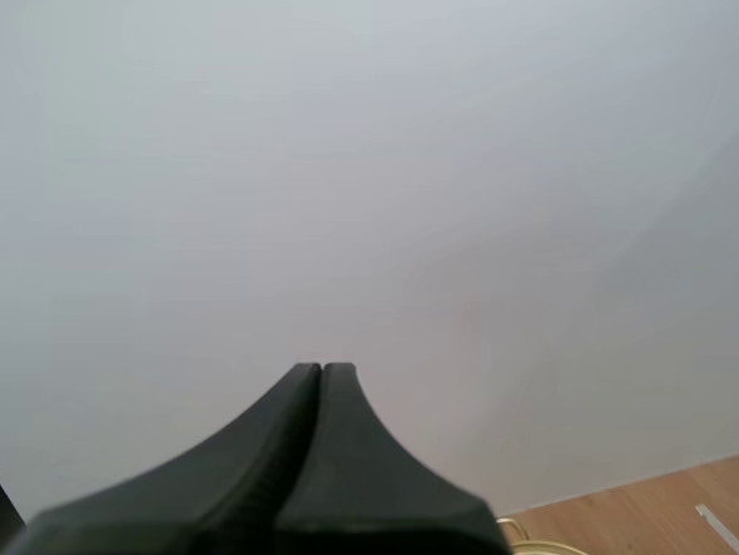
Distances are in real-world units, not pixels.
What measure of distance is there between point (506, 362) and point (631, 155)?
264 millimetres

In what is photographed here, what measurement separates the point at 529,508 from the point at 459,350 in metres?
0.25

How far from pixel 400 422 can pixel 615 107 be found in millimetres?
421

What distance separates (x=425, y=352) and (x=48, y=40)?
0.47m

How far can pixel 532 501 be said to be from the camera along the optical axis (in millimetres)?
628

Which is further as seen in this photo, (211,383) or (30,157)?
(211,383)

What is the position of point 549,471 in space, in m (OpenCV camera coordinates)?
(0.229, 0.248, 0.615)

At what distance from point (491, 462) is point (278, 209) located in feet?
1.33

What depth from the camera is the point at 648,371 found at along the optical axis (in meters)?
0.58

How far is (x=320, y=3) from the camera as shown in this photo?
17.15 inches

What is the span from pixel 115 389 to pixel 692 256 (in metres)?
0.66

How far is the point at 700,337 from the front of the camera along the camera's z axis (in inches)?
22.32

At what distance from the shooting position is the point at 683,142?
0.50 m

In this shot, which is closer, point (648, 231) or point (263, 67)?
point (263, 67)

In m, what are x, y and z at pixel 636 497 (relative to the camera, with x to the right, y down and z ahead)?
(0.334, 0.276, 0.598)

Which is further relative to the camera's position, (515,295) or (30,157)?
(515,295)

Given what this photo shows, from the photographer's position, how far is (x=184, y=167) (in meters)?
0.47

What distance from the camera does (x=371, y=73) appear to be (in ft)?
1.50

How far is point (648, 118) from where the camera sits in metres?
0.49

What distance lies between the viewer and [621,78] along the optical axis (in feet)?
1.57

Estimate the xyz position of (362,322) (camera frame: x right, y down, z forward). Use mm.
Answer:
(-7, 50, 541)
